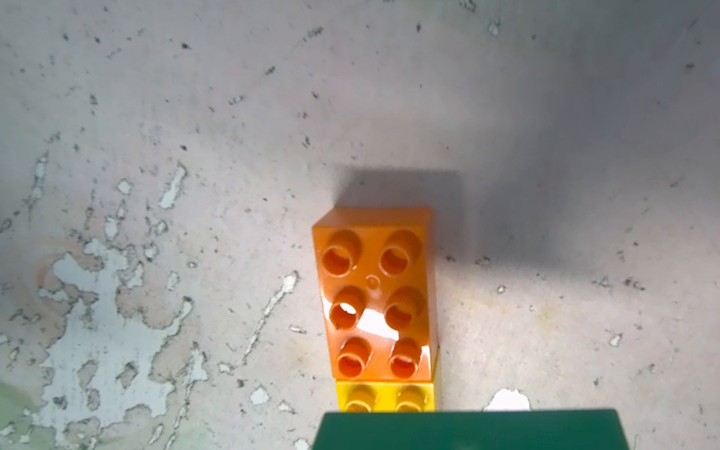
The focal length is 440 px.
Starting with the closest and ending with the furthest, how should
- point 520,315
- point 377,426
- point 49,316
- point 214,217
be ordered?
1. point 377,426
2. point 520,315
3. point 214,217
4. point 49,316

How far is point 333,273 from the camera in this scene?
0.423 ft

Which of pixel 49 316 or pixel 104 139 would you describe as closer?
pixel 104 139

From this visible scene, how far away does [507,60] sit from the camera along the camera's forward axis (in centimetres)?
12.2

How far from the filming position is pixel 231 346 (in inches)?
7.00

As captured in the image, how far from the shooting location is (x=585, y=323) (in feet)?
0.448

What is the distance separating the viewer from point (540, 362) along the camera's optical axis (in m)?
0.145

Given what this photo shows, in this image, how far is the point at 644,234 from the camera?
0.123 metres

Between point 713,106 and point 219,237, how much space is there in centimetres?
16.1

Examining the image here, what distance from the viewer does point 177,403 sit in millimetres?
193

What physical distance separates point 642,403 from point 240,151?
161mm

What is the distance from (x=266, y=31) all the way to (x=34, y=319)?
0.139 metres

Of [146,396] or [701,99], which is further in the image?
[146,396]

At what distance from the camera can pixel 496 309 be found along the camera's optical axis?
14.4cm

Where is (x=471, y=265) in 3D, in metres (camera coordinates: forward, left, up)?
(0.142, -0.038, -0.013)

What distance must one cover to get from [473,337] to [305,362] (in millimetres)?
64

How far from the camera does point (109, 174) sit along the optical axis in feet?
0.553

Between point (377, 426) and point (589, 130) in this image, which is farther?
point (589, 130)

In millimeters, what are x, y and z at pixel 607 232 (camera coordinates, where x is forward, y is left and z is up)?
(126, -79, -2)

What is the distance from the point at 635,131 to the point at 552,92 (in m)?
0.027

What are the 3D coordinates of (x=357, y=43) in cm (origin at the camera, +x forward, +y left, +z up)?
(13.3, -0.1, 4.9)

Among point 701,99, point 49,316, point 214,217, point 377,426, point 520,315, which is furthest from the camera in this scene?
point 49,316

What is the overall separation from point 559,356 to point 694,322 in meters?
0.047
